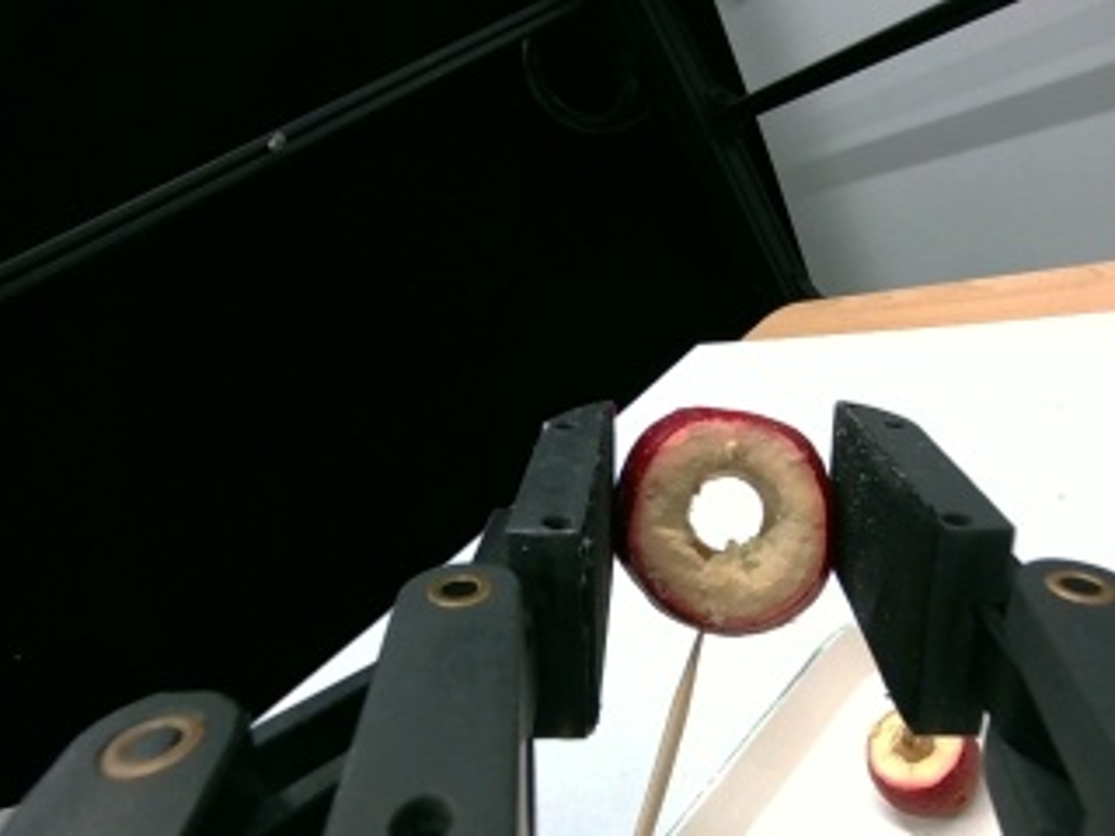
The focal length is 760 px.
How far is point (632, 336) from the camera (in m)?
1.343
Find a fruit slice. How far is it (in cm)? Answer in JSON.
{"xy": [921, 764], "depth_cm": 19.7}
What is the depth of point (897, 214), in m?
1.602
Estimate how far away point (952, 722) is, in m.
0.077
